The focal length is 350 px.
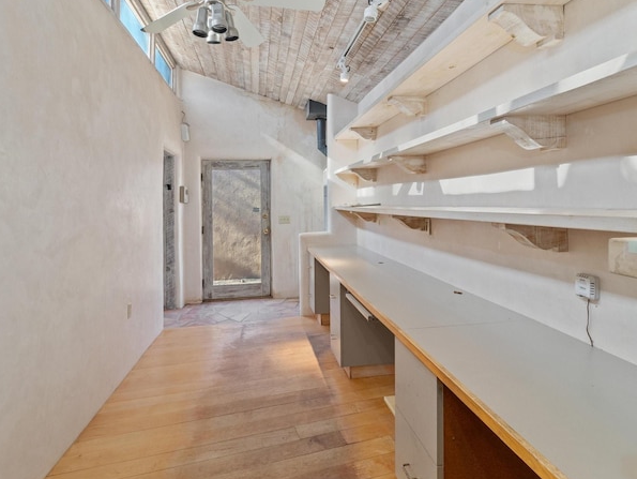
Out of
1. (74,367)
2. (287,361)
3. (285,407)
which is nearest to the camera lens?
(74,367)

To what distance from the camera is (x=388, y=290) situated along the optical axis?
212cm

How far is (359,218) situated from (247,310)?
6.41ft

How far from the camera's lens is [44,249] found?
1709mm

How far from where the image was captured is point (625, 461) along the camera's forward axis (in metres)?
0.72

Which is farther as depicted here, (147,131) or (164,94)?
(164,94)

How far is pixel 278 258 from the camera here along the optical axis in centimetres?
519

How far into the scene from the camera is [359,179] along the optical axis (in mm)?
3965

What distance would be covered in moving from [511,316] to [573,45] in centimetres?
110

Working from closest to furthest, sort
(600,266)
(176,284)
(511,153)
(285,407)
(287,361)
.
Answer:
(600,266) < (511,153) < (285,407) < (287,361) < (176,284)

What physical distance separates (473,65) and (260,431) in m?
2.39

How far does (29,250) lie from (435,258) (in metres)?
2.30

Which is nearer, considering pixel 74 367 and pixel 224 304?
pixel 74 367

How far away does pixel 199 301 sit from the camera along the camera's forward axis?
5005 millimetres

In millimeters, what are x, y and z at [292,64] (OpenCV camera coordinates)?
(-277, -1859, 3737)

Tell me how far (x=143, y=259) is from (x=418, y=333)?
262cm

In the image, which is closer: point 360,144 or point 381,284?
point 381,284

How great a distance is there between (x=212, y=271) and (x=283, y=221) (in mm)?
1278

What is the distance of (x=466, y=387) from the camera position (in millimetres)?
1011

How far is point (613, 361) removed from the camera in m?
1.14

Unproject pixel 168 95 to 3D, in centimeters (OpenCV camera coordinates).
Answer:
(-180, -172, 416)

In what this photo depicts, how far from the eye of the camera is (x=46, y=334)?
1.71m

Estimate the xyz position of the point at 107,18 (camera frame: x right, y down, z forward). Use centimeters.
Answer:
(-148, -154, 243)
